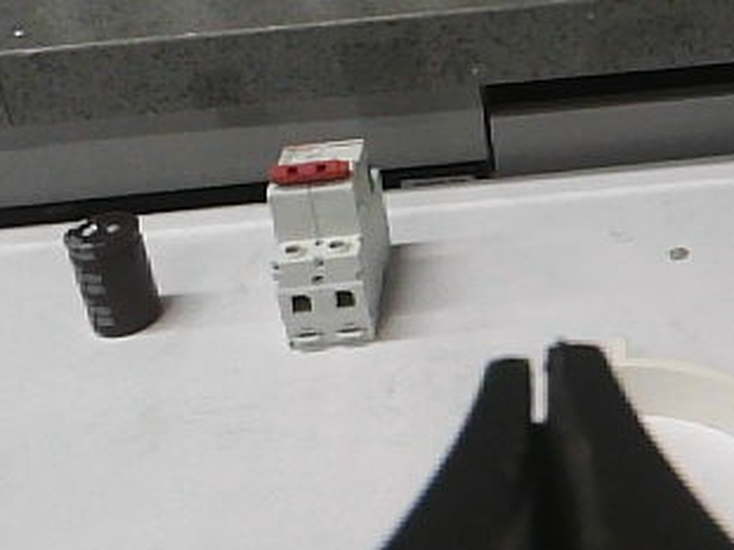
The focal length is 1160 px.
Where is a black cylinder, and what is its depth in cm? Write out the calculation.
Pixel: (105, 246)
Endpoints: (96, 215), (132, 330)
Span in the image = √((132 - 96)² + (330 - 215)²) = 121 px
Real span ≈ 5.2 cm
Distance from the camera = focal length · real span / span in the image = 1160 · 5.2 / 121 = 49.9 cm
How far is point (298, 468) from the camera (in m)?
0.411
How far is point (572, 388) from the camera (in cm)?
10.3
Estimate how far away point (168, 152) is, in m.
0.583
